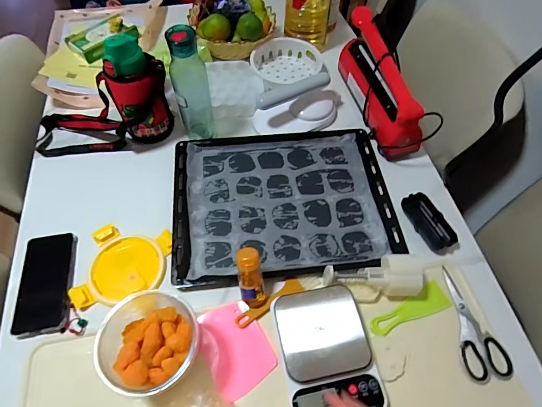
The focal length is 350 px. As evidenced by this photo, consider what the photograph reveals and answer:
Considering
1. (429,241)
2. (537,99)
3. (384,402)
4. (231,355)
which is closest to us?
(384,402)

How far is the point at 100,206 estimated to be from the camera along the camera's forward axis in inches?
27.72

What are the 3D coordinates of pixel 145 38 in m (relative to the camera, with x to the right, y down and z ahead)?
(-0.309, -0.407, 0.872)

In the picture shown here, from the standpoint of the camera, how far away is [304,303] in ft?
1.757

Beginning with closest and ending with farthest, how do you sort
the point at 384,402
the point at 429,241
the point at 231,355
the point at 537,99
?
the point at 384,402, the point at 231,355, the point at 429,241, the point at 537,99

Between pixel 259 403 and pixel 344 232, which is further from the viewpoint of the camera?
pixel 344 232

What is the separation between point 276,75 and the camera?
0.846m

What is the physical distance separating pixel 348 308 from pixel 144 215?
1.468 feet

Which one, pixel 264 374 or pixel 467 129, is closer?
pixel 264 374

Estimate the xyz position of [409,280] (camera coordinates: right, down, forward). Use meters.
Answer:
(0.206, 0.114, 0.527)

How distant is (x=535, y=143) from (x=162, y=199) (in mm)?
813

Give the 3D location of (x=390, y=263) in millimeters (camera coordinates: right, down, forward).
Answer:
(182, 91, 538)

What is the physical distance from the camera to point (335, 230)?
633mm

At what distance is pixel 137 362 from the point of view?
1.437 ft

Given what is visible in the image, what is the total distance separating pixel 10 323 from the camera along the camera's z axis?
53.4 centimetres

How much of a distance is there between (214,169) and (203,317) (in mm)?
286

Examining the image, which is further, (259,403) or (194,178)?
(194,178)

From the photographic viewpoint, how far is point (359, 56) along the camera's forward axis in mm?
771

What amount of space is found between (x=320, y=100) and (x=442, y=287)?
0.446 metres

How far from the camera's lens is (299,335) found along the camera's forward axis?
0.510 meters

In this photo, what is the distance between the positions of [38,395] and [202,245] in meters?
0.306

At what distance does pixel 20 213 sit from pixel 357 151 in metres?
0.641

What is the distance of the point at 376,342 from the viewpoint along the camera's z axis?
53.3 centimetres
